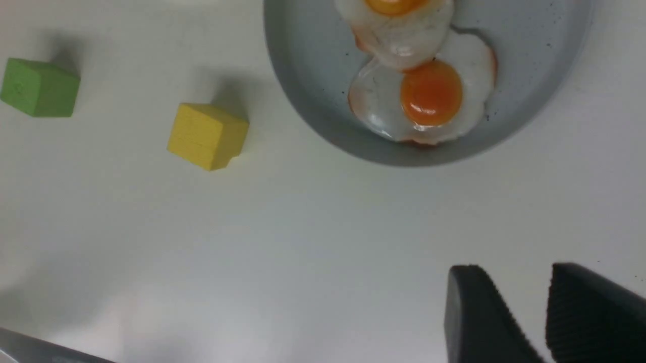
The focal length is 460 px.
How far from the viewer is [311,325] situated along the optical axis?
1.115 feet

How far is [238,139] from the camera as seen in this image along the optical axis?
0.327 metres

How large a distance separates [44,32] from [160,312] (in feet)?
0.825

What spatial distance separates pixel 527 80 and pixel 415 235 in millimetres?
118

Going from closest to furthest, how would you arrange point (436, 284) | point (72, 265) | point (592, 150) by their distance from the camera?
point (592, 150), point (436, 284), point (72, 265)

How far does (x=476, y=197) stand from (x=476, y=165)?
20mm

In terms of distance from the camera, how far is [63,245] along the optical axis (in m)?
0.403

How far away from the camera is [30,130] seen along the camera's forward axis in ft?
1.304

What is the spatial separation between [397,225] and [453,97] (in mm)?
91

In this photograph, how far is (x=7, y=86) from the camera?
344 mm

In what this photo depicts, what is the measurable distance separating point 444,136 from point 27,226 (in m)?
0.373

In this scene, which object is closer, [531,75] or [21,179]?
[531,75]

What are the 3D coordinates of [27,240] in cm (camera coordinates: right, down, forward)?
(-27.6, 4.6, 41.6)

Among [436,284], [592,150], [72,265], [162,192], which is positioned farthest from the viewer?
[72,265]

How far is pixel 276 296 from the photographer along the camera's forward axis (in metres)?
0.346

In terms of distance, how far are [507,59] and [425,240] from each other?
124 millimetres

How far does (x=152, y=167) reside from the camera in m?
0.364

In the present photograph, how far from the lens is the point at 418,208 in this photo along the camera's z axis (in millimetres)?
305

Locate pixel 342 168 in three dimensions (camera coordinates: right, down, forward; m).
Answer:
(0.007, -0.015, 0.317)

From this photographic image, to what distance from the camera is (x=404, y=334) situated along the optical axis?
0.319 m

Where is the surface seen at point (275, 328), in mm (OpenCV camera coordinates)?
(-44, 106, 350)

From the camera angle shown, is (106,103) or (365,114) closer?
(365,114)

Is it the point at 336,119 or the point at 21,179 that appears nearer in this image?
the point at 336,119
